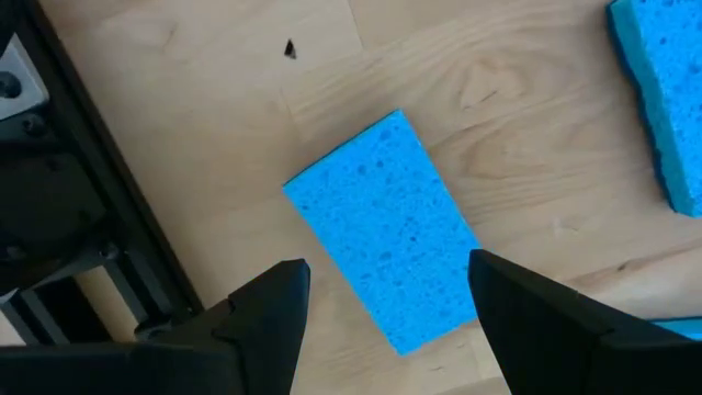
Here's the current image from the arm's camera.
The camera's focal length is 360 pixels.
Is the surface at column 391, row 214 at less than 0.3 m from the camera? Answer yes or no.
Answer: Yes.
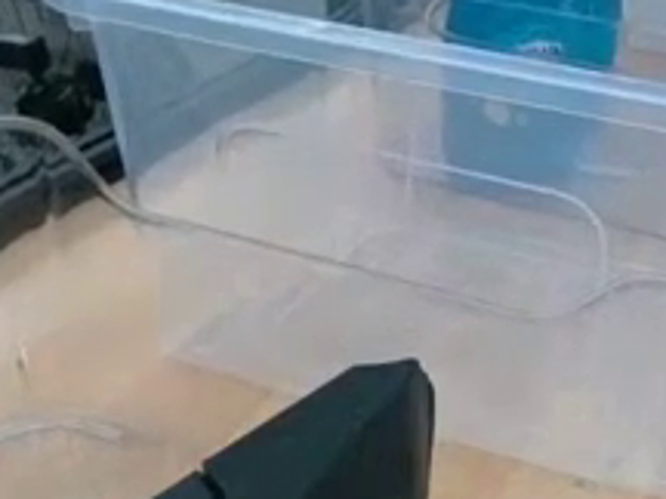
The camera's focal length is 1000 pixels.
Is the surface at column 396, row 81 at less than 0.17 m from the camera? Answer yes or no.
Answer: No.
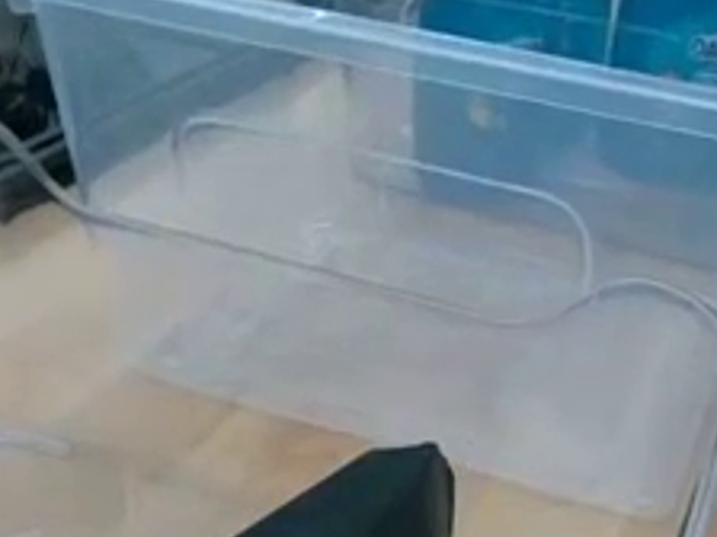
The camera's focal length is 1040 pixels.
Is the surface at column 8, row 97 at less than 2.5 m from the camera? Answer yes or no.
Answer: Yes.
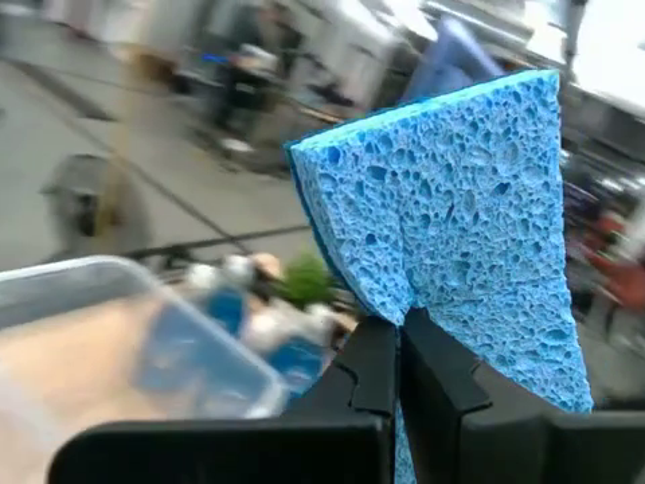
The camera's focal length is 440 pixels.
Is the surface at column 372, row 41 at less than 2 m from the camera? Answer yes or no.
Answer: No.
